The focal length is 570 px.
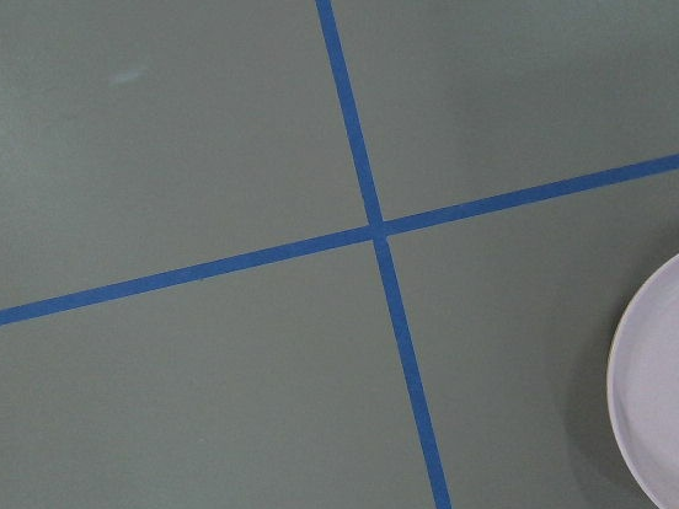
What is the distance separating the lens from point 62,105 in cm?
39.2

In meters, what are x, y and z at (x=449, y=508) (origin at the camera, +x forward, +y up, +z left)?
(0.376, -0.168, -0.073)

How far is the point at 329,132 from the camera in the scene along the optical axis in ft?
1.290

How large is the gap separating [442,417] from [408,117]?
0.670ft

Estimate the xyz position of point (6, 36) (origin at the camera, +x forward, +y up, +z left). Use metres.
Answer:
(0.396, 0.153, 0.233)

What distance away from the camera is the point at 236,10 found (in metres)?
0.399

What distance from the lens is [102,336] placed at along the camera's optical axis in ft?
1.251

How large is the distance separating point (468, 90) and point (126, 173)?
24.1cm

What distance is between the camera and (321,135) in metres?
0.393

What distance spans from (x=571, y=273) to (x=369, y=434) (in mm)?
173

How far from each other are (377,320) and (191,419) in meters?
0.141

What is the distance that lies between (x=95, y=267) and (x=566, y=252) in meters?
0.319

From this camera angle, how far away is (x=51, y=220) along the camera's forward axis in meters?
0.387

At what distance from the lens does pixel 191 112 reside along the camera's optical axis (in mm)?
393

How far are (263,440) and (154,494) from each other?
0.267 feet

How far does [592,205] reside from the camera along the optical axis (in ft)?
1.285

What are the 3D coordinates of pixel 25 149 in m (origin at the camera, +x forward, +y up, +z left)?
(0.390, 0.073, 0.217)

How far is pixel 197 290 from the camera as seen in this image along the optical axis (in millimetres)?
384
